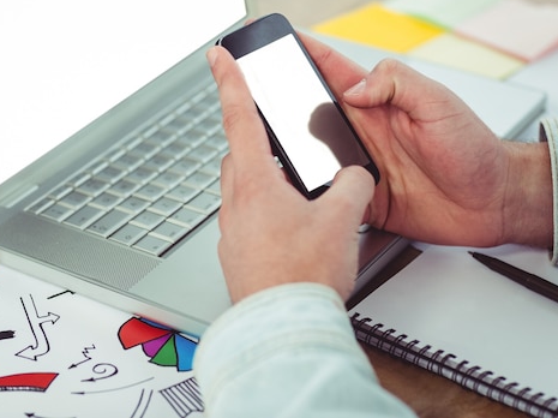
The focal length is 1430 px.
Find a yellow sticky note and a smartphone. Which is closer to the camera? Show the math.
Yellow sticky note: pixel (381, 29), depth: about 125.9 cm
Smartphone: pixel (297, 105), depth: about 90.4 cm
Comparison: 90.4 < 125.9
Closer: smartphone
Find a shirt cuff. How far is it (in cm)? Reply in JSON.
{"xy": [276, 333], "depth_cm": 77.5}
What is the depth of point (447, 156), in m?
0.923
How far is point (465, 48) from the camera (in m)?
1.218
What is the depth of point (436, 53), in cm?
121.4
